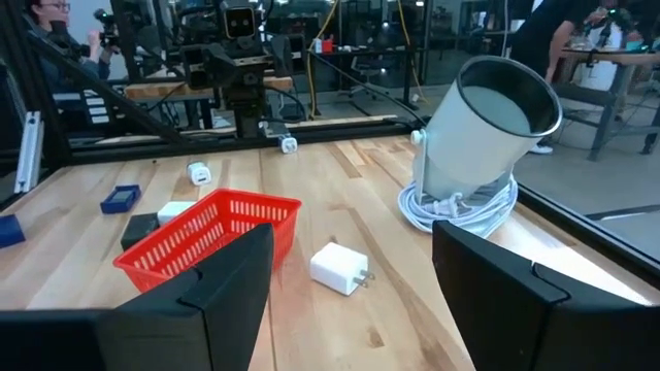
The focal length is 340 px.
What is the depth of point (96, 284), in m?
0.339
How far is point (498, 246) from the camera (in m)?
0.084
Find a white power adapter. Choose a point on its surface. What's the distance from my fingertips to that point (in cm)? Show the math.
Where the fingertips would meet: pixel (361, 239), depth ≈ 10.9 cm
White power adapter: pixel (337, 264), depth ≈ 31.9 cm
Forward = object depth − fingertip depth = 31.9 − 10.9 = 21.0 cm
Right of the fingertips ≈ -0.2 cm
Down from the fingertips ≈ 5.9 cm
Distance = √(forward² + right² + down²) = √(21.0² + (-0.2)² + 5.9²) = 21.8 cm
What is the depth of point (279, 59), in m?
0.474
